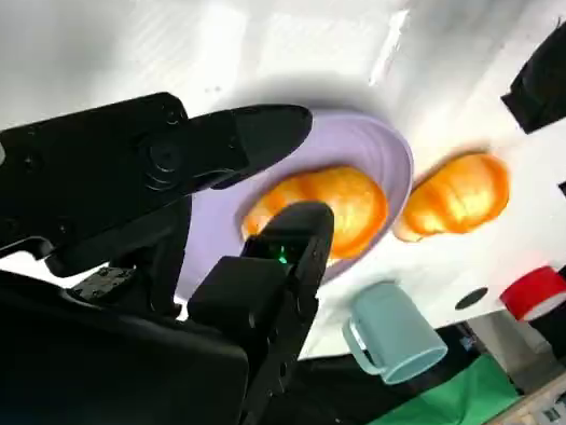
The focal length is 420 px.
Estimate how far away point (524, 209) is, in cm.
47.7
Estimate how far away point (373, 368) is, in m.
0.437
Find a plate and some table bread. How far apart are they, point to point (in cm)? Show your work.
Plate: pixel (386, 153), depth: about 29.5 cm
Table bread: pixel (457, 196), depth: about 33.4 cm
Gap in the image plane: about 7.3 cm
Depth gap = 33.4 - 29.5 = 3.9 cm
Total distance = sqrt(gap in the image plane^2 + depth gap^2) = sqrt(7.3^2 + 3.9^2) = 8.3 cm
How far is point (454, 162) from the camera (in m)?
0.344
